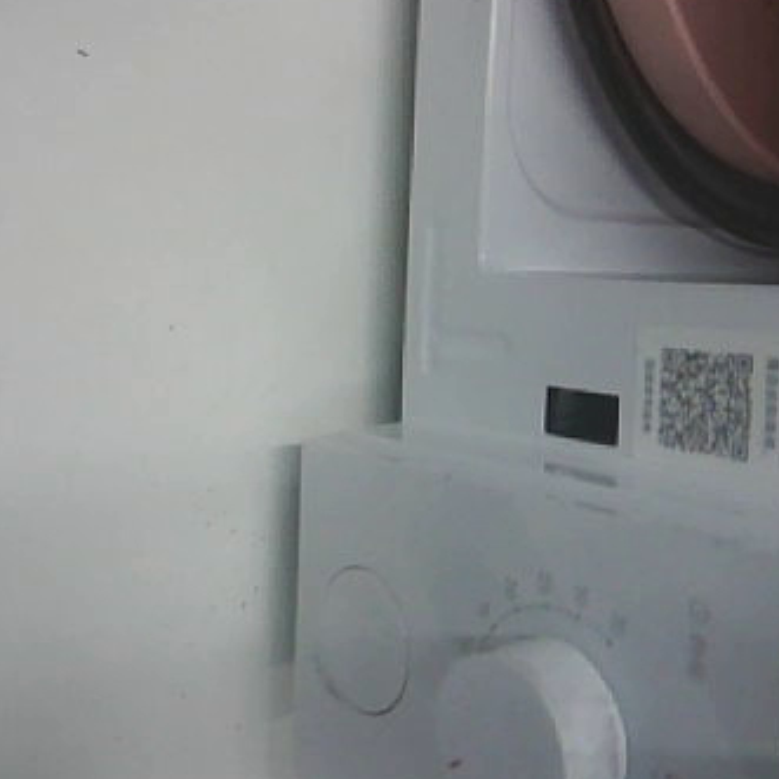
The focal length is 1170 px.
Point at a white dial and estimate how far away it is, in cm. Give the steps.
Pixel: (523, 735)
Opposite edges: (443, 766), (619, 714)
Size in the image = √((619 - 443)² + (766 - 714)²) = 184 px
Actual size ≈ 3.8 cm
Distance = focal length · actual size / size in the image = 1170 · 3.8 / 184 = 24.2 cm
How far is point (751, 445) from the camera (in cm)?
21.7
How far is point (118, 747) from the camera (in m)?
0.304
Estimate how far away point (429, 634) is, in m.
0.268
